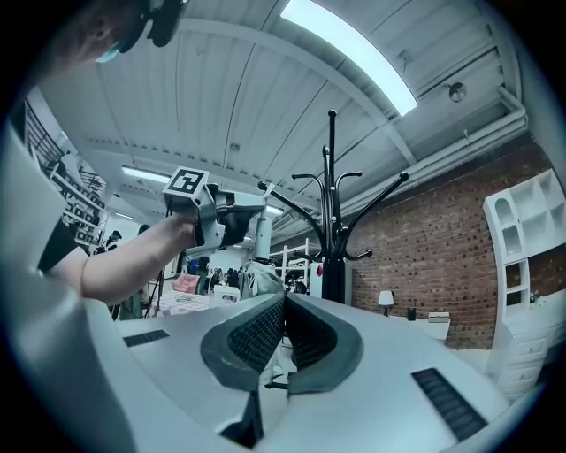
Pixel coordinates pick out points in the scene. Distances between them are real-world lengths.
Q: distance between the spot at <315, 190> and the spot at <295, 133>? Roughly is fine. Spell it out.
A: one hundred thirty centimetres
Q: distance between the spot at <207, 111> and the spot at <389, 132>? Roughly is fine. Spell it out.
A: two hundred ten centimetres
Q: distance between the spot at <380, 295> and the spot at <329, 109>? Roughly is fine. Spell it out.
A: two hundred forty-one centimetres
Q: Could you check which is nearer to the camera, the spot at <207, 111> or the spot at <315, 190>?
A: the spot at <207, 111>
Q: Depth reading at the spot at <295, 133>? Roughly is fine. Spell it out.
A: one hundred forty-seven centimetres
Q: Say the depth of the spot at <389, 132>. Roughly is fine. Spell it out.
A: one hundred four centimetres
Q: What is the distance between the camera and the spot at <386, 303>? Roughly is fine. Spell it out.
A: one hundred thirty-eight centimetres
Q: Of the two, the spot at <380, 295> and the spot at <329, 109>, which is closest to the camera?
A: the spot at <329, 109>
